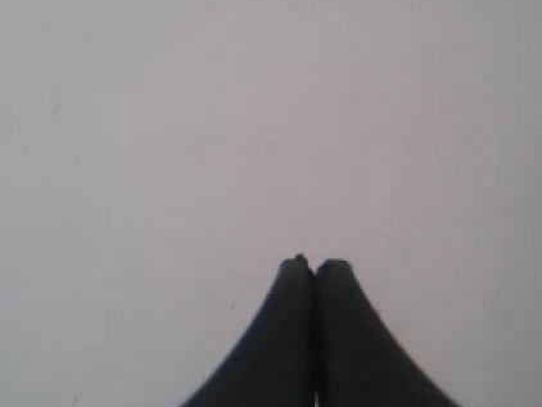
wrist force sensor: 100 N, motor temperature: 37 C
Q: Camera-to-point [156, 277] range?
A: About 14.1 in from the camera.
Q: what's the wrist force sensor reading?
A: the wrist force sensor reads 100 N.
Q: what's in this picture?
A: a dark two-fingered gripper pokes up from the bottom edge in front of a plain, blurry, pale surface with a few faint marks.
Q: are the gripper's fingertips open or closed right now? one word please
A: closed
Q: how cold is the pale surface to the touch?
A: i can't tell its temperature from a photo.
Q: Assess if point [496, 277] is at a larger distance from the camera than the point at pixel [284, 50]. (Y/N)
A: N
